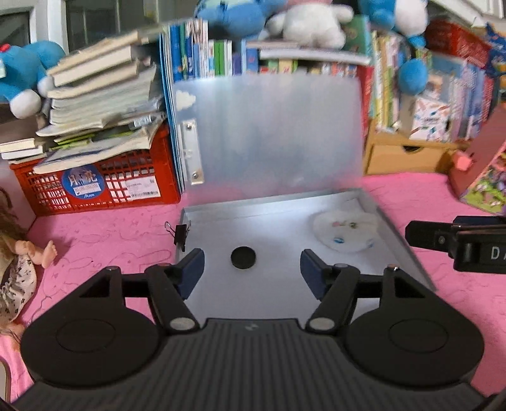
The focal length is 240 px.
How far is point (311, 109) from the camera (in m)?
0.360
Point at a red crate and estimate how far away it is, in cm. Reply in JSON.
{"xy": [158, 166], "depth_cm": 36.4}
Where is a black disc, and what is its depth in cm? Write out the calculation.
Pixel: (243, 257)
Endpoints: (231, 257), (256, 257)
Size in the image = 256 - 231 = 25 px
Real size: about 3.2 cm
Distance from the camera = focal length * real size / size in the image = 240 * 3.2 / 25 = 30.7 cm
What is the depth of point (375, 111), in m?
0.442
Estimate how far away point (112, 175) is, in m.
0.366
